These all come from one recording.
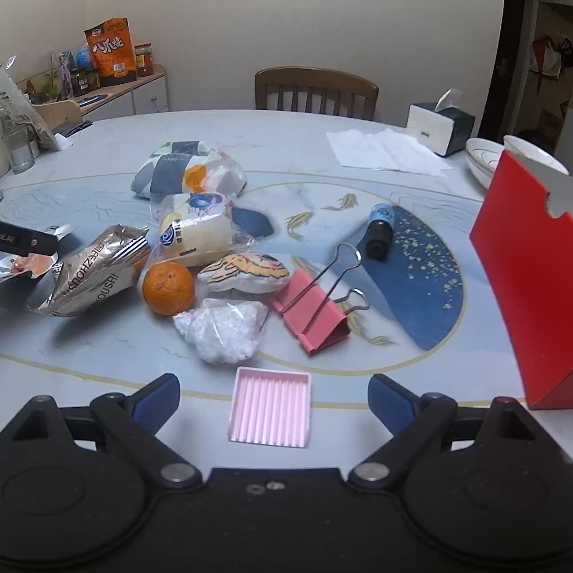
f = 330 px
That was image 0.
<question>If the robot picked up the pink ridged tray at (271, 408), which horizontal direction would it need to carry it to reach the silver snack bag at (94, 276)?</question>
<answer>Left</answer>
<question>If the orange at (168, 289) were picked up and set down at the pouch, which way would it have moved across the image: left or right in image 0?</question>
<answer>Left</answer>
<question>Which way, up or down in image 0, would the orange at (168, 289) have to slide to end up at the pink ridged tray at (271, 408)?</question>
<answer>Down</answer>
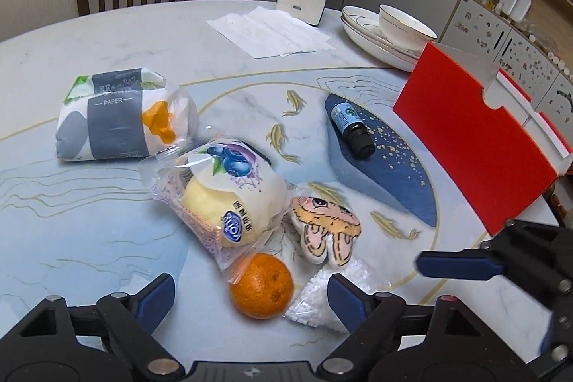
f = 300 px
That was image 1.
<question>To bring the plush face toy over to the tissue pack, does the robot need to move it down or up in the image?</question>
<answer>Up</answer>
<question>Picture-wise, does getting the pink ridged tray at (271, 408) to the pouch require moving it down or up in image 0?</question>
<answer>Up</answer>
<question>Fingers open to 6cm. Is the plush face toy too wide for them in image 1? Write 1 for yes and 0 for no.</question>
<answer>0</answer>
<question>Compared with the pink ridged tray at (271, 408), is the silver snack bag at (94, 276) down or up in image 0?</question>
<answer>Up</answer>
